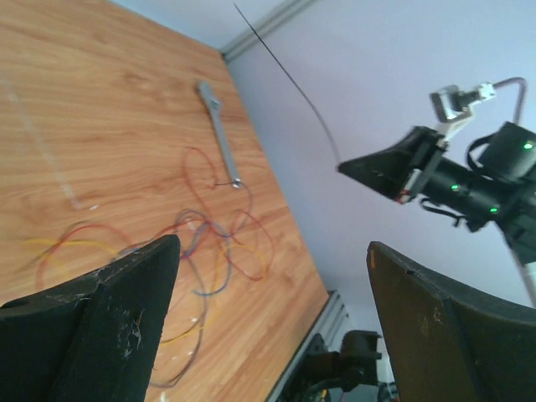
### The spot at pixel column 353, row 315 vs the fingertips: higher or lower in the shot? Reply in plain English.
In the shot, the spot at pixel column 353, row 315 appears lower than the fingertips.

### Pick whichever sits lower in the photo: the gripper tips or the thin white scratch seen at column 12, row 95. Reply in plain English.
The gripper tips are lower in the photo.

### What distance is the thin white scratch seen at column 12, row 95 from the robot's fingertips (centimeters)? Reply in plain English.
It measures 37.7 cm.

